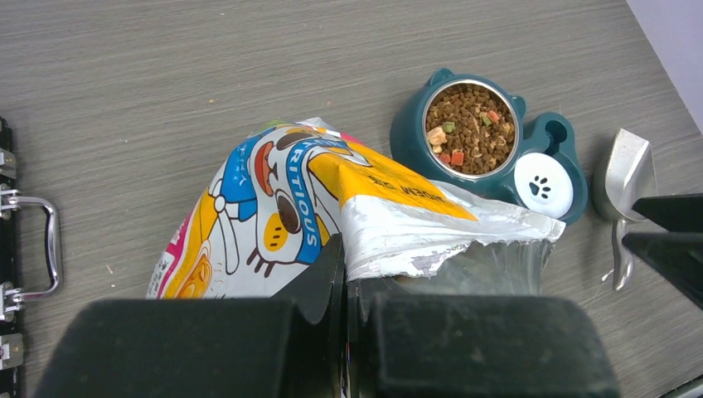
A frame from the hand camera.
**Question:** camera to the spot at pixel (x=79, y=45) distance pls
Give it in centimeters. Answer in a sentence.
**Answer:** The camera is 42.9 centimeters from the spot at pixel (x=79, y=45).

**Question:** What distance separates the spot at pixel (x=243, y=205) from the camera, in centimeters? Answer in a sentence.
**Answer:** I'd say 20.8 centimeters.

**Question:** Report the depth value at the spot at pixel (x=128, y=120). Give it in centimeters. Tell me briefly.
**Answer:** 41.5 centimeters.

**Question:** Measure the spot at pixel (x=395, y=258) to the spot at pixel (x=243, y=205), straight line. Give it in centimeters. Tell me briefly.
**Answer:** Straight line: 12.5 centimeters.

